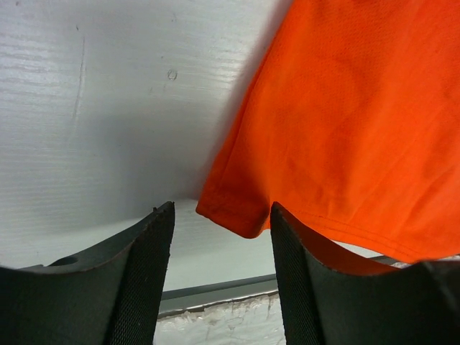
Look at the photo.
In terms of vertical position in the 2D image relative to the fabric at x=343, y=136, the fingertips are further down.
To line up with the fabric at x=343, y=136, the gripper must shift right.
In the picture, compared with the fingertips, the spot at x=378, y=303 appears lower.
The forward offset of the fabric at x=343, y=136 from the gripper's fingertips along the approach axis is 1.5 in.
